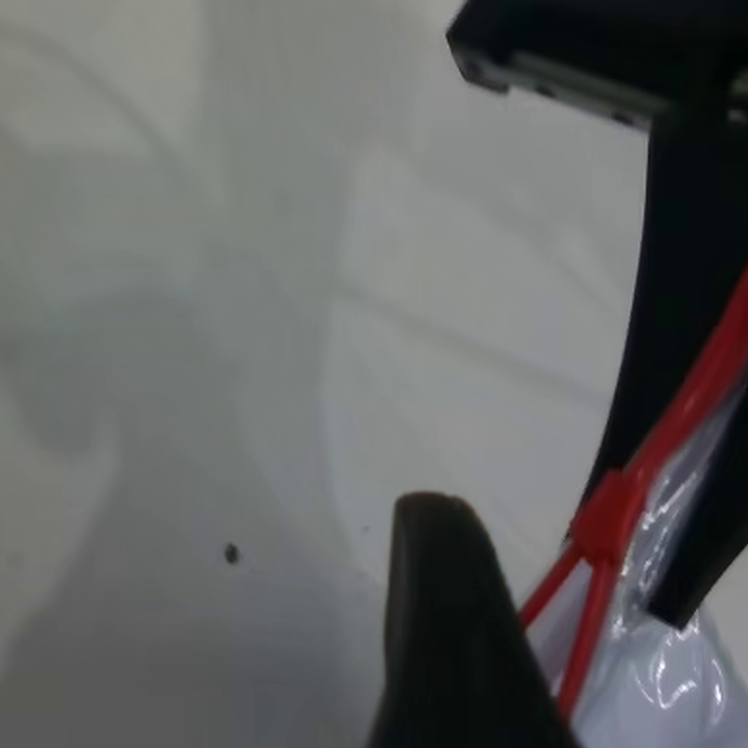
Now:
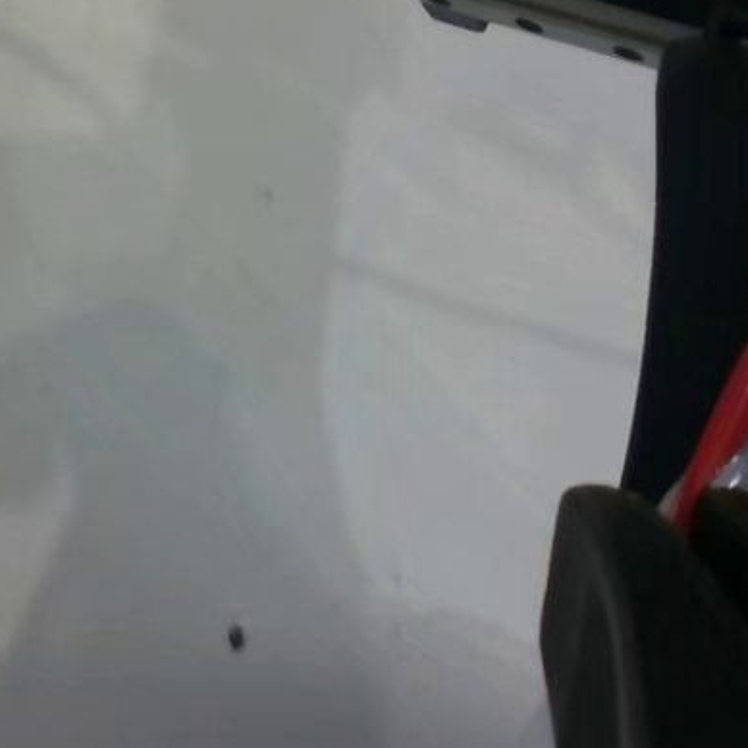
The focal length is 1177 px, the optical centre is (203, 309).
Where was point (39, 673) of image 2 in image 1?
[84, 589]
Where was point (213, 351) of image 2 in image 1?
[235, 346]
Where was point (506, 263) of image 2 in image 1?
[479, 301]
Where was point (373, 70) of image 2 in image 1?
[378, 128]
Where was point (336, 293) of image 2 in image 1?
[338, 310]
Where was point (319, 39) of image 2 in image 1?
[335, 97]
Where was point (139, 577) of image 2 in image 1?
[167, 523]
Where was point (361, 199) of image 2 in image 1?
[362, 234]
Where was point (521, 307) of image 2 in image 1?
[490, 340]
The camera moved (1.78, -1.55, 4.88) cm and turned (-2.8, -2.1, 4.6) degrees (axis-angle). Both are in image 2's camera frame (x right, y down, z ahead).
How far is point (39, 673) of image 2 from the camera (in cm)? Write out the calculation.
In image 1: (84, 589)
Lens distortion: small
Corrected for the turn = (84, 589) rotated by (2.8, 2.1, -4.6) degrees = (149, 535)
Disparity in y = 535 - 673 = -138 px
Pixels from centre = 535 - 309 = 226 px
Depth = (focal length * move down - pixels from centre * move ahead) / disparity = (1177 * (-1.55) - 226 * 4.88) / (-138) = (-1824.35 - 1102.88) / (-138) = -2927.23 / (-138) = 21.2 cm
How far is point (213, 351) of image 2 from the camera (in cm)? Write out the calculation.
In image 1: (235, 346)
Lens distortion: small
Corrected for the turn = (235, 346) rotated by (2.8, 2.1, -4.6) degrees = (279, 284)
Disparity in y = 284 - 351 = -67 px
Pixels from centre = 284 - 309 = -25 px
Depth = (focal length * move down - pixels from centre * move ahead) / disparity = (1177 * (-1.55) - (-25) * 4.88) / (-67) = (-1824.35 - (-122)) / (-67) = -1702.35 / (-67) = 25.4 cm
